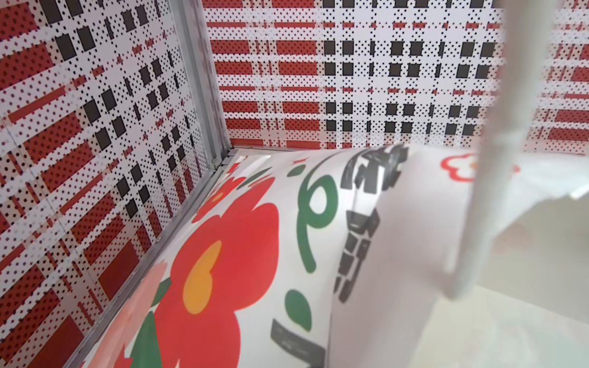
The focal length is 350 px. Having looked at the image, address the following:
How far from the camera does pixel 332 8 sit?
54.9cm

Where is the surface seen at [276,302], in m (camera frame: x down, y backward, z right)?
(0.038, -0.122, -0.005)

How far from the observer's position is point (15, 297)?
14.33 inches

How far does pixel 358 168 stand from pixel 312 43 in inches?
19.79

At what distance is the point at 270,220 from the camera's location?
138 millimetres

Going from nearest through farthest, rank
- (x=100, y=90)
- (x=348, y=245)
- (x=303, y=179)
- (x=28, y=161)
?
(x=348, y=245) → (x=303, y=179) → (x=28, y=161) → (x=100, y=90)

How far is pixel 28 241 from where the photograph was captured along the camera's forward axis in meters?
0.37

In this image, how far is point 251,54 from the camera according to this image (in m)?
0.62

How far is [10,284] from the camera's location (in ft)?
1.18

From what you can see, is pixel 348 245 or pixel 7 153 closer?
pixel 348 245

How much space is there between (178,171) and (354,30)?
0.36 meters

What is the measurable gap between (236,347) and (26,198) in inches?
13.59

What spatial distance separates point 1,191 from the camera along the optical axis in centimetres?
34.5

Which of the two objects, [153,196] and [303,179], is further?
[153,196]

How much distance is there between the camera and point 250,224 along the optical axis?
5.61 inches

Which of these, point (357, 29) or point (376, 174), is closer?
point (376, 174)

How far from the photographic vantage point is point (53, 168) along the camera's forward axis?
39.4 centimetres

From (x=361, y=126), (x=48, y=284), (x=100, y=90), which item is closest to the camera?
(x=48, y=284)

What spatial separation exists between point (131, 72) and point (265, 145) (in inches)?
11.11

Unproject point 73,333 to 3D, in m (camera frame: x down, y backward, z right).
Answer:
(0.162, -0.433, -0.253)

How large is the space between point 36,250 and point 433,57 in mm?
575

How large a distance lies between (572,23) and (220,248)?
60.5 centimetres

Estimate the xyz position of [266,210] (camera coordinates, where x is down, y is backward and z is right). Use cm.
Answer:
(1.0, -14.3, -1.0)
